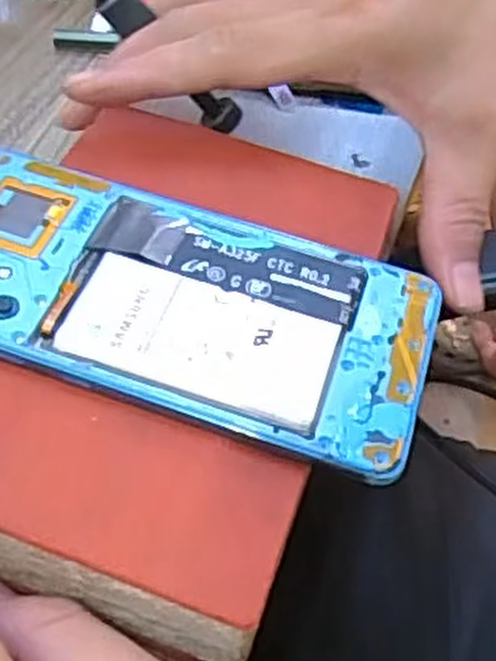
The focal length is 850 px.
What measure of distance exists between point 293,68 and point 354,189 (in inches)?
1.94

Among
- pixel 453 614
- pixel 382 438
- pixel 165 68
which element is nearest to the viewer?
pixel 382 438

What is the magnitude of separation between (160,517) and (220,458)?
0.073 ft

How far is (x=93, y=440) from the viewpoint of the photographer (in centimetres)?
23.5

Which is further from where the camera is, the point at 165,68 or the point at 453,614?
the point at 453,614

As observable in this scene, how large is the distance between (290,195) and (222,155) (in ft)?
0.101

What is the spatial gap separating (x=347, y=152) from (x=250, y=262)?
0.124m

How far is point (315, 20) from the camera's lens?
0.275 meters

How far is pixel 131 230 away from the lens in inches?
10.57

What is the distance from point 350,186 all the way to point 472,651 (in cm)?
22.8

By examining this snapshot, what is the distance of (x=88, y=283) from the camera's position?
0.255 meters

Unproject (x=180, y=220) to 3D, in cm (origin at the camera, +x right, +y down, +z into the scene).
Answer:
(-2.2, -3.6, 27.1)

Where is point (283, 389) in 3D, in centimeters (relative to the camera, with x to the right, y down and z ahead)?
(1.0, 1.6, 24.0)

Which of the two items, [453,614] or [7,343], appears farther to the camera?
[453,614]

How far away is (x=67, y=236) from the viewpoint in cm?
26.4

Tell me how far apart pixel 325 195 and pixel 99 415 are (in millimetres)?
114

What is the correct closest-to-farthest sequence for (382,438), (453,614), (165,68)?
(382,438), (165,68), (453,614)

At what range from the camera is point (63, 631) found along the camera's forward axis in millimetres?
219

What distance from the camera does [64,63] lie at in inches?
15.33

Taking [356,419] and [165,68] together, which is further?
[165,68]

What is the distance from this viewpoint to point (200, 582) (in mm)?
215

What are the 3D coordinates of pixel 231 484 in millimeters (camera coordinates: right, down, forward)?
(-4, 39, 231)

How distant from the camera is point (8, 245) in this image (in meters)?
0.261
